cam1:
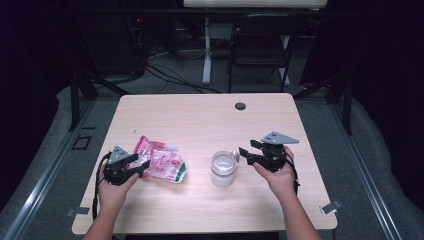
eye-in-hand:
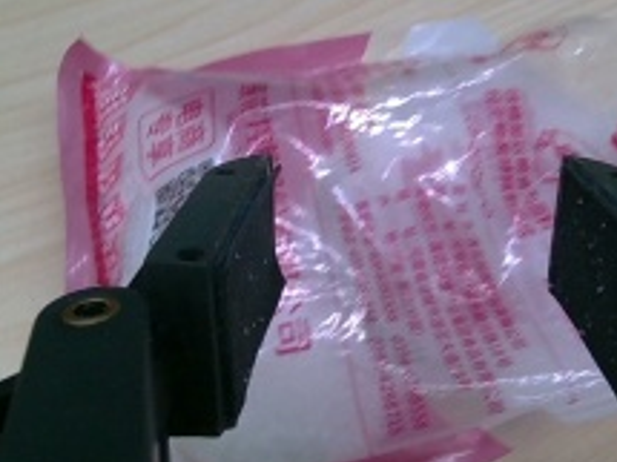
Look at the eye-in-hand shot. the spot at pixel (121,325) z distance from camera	7 centimetres
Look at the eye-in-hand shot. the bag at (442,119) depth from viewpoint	16 centimetres
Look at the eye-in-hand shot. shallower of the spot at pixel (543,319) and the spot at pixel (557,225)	The spot at pixel (557,225)
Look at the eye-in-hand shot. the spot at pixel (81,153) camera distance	19 centimetres
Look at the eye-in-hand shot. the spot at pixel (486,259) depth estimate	15 centimetres
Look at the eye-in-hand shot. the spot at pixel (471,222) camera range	15 centimetres
